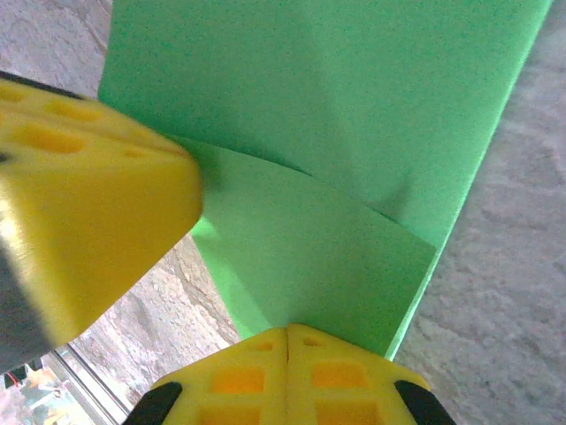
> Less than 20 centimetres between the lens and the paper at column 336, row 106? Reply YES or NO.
YES
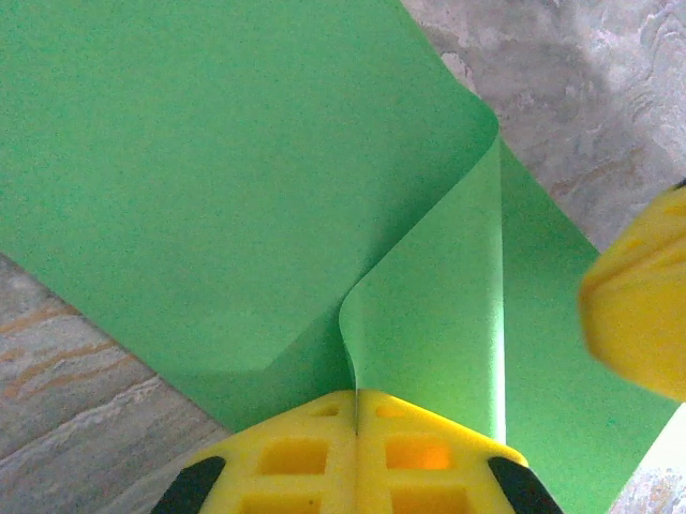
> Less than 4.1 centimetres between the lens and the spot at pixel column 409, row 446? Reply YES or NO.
NO
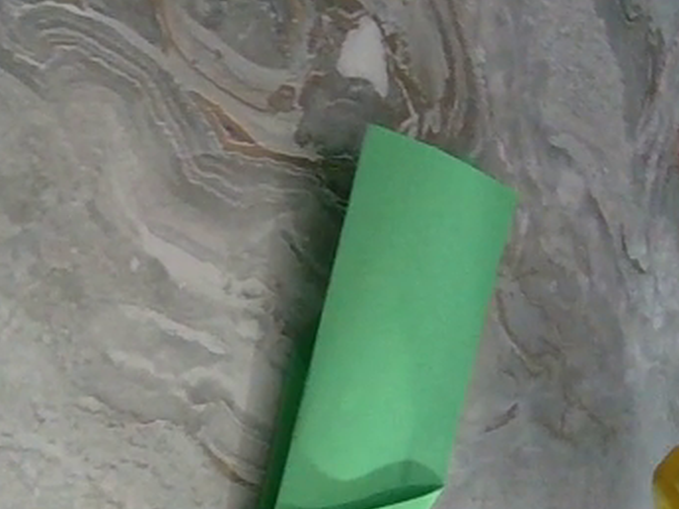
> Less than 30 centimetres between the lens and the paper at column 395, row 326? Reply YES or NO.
YES
